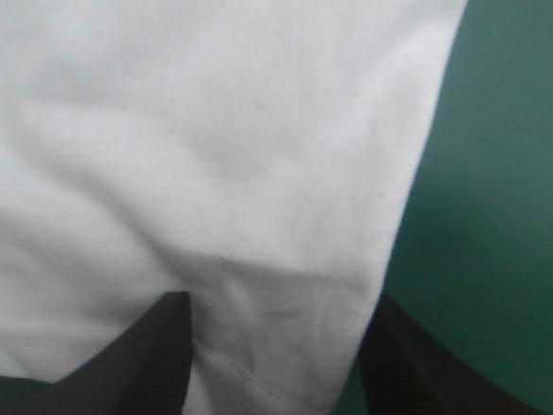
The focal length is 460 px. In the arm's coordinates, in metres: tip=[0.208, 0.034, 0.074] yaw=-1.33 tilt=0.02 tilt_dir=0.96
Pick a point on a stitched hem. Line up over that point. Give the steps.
Stitched hem: at (264, 382)
Spot straight below the gripper: (276, 326)
Gap right in the image ≈ -0.002 m
Gap up in the image ≈ -0.014 m
Image right, in the arm's axes = (cos(yaw), sin(yaw)) = (cos(-1.33), sin(-1.33)) = (0.238, -0.971)
Image up, in the arm's axes = (-sin(yaw), cos(yaw)) = (0.971, 0.238)
Move = gap right · image right + gap up · image up = -0.002 · (0.238, -0.971) + (-0.014) · (0.971, 0.238) = (-0.014, -0.001) m
Goal = tip + move = (0.208, 0.034) + (-0.014, -0.001) = (0.194, 0.033) m
Length of the move = √((-0.014)² + (-0.001)²) = 0.014 m
Already lined up (within 0.02 m)? 0.014 < 0.02, so yes
